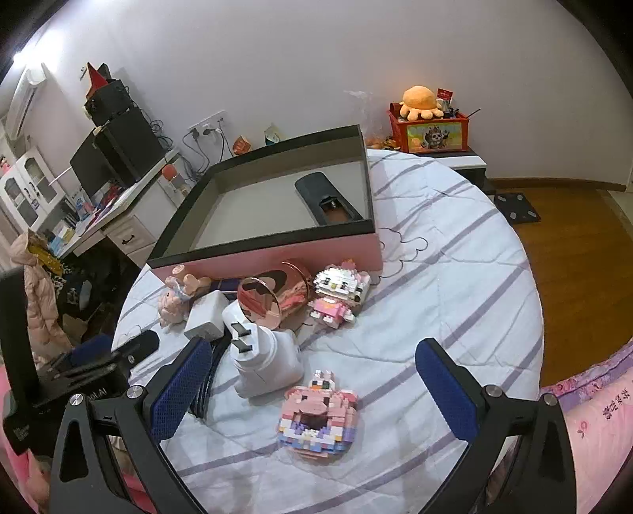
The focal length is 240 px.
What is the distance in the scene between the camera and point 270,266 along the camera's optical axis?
23.8 centimetres

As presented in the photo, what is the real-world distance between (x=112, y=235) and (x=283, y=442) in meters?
1.30

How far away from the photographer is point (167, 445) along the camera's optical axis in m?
0.16

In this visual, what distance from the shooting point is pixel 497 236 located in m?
0.20

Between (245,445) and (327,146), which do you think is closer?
(245,445)

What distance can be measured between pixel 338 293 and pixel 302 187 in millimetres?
193

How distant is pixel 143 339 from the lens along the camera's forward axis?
0.485ft

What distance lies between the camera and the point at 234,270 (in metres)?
0.25

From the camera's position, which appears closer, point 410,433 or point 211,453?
point 410,433

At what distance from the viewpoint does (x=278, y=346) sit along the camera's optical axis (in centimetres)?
16.7

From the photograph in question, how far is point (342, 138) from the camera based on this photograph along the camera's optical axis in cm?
34.0

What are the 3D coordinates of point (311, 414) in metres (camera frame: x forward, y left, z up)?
(0.140, 0.001, -0.093)

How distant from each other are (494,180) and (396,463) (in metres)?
1.60

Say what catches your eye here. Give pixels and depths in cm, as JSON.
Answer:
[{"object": "white charger", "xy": [206, 316], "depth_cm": 21.8}, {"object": "rose-gold round tin", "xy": [273, 297], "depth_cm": 18.9}, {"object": "white plug adapter", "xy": [265, 364], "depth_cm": 15.7}, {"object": "pink doll", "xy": [176, 297], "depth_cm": 23.8}, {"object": "black remote", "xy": [326, 198], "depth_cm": 28.5}, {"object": "orange plush", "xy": [419, 101], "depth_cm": 73.6}]

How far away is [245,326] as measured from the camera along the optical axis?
16.7 cm

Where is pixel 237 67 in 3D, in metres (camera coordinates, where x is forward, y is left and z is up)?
(0.798, 0.344, 0.949)

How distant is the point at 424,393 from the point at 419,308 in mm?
70
